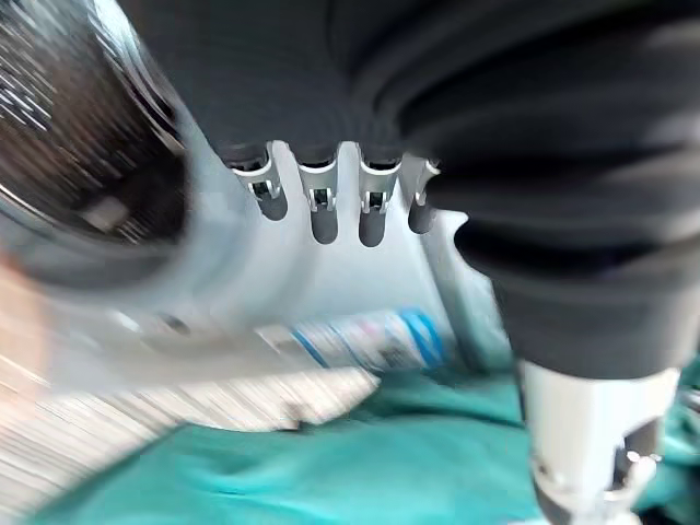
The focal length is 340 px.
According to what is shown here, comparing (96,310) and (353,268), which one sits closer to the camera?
(353,268)

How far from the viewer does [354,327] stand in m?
0.250

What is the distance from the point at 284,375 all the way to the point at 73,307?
0.187 m

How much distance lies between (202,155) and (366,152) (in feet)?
0.386

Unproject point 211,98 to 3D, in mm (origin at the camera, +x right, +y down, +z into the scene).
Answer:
(-32, -41, 77)

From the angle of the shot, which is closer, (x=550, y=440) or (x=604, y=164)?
(x=604, y=164)

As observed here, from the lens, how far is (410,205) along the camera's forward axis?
0.167 m

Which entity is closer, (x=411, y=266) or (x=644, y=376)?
(x=644, y=376)

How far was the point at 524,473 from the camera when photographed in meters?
0.193

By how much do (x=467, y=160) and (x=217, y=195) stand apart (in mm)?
165

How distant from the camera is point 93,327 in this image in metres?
0.306

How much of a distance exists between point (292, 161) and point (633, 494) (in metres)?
0.173

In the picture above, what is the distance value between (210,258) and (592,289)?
21.6cm

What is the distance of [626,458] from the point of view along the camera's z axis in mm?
80

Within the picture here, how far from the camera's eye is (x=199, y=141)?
0.579ft

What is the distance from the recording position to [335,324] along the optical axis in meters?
0.249

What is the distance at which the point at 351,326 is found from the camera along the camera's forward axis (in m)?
0.249

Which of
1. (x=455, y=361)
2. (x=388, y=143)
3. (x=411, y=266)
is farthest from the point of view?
(x=455, y=361)

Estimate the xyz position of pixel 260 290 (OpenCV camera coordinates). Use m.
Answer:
(-0.066, 0.006, 0.236)

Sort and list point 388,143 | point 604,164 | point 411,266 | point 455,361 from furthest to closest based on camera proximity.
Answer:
point 455,361, point 411,266, point 388,143, point 604,164

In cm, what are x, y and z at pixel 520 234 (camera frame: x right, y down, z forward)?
(3.1, -0.9, 6.5)

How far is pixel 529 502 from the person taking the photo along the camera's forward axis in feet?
0.610

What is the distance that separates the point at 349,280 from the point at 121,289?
186mm
